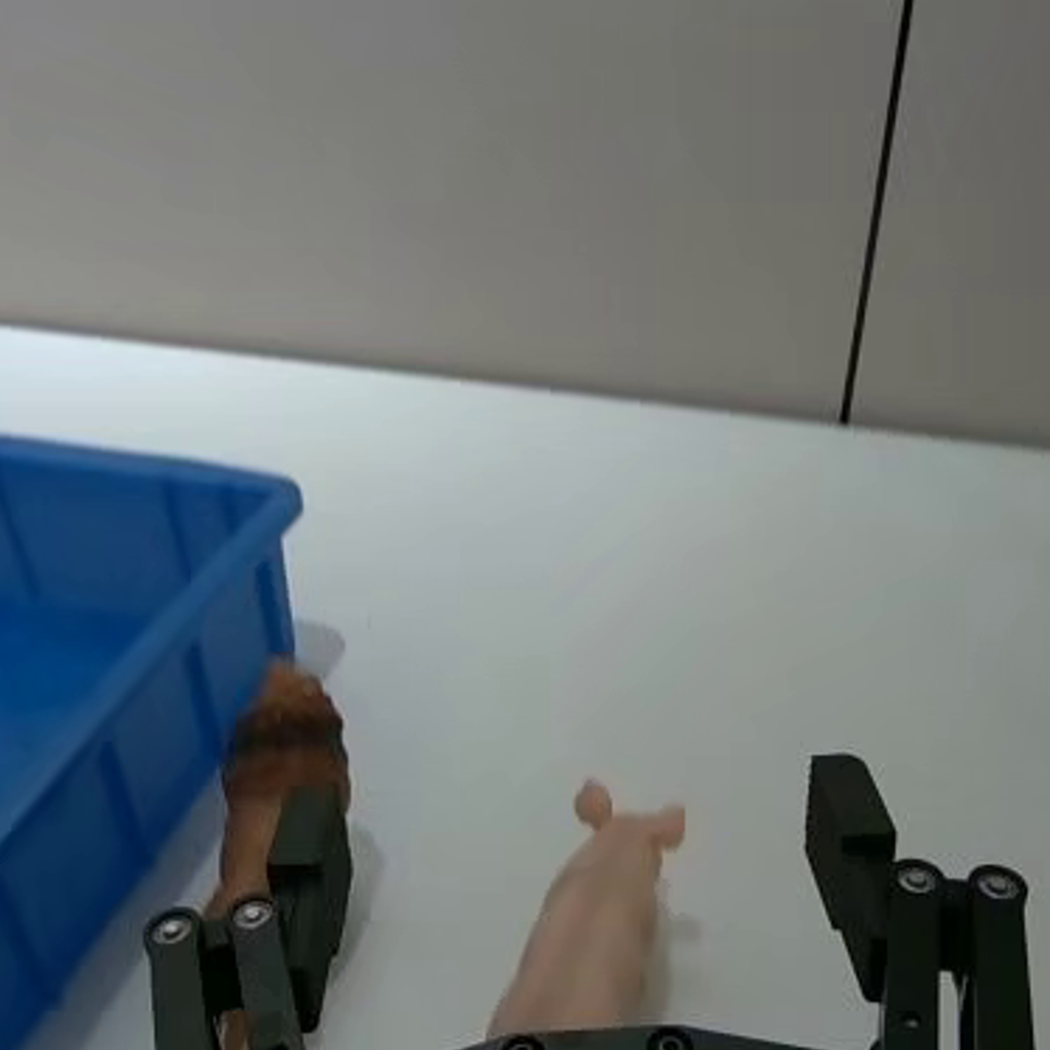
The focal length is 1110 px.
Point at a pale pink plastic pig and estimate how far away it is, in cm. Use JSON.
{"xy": [579, 981], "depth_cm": 26.6}
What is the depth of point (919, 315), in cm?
53.5
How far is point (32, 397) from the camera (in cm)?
60.2
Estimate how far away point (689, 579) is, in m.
0.462
